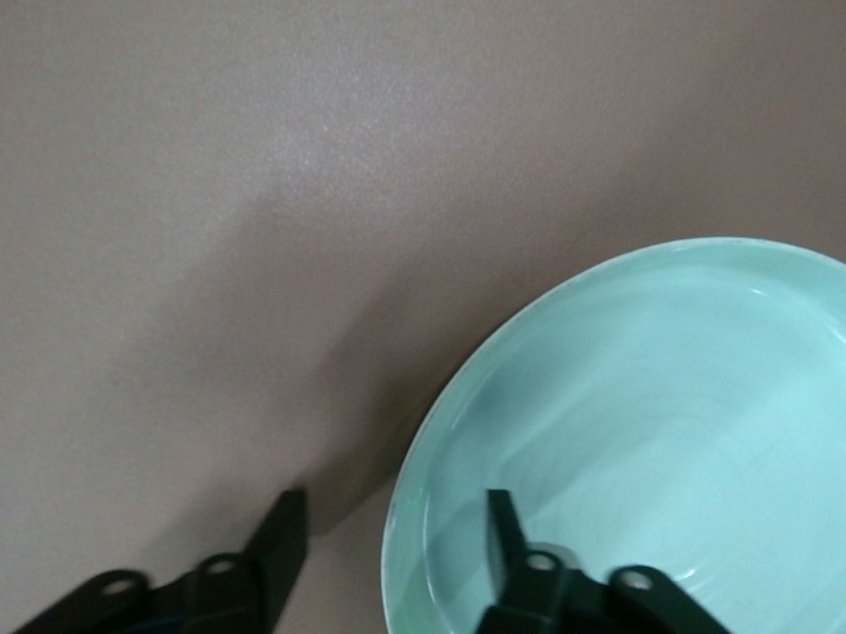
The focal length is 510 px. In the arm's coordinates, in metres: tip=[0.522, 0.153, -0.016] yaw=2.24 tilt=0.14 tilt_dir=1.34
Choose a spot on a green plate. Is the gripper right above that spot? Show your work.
Green plate: at (661, 423)
Going straight down, the gripper lands at: (394, 516)
Offset right in the picture ≈ 0.083 m
Offset up in the picture ≈ 0.030 m
Picture right, in the arm's axes = (cos(yaw), sin(yaw)) = (cos(2.24), sin(2.24)) = (-0.620, 0.784)
Picture up, in the arm's axes = (-sin(yaw), cos(yaw)) = (-0.784, -0.620)
Move = offset right × picture right + offset up × picture up = 0.083 × (-0.620, 0.784) + 0.030 × (-0.784, -0.620) = (-0.075, 0.046) m
Target = tip + move = (0.522, 0.153) + (-0.075, 0.046) = (0.447, 0.199) m
Length of the move = √((-0.075)² + 0.046²) = 0.088 m
Lined up (within 0.02 m)? 0.088 ≥ 0.02, so no
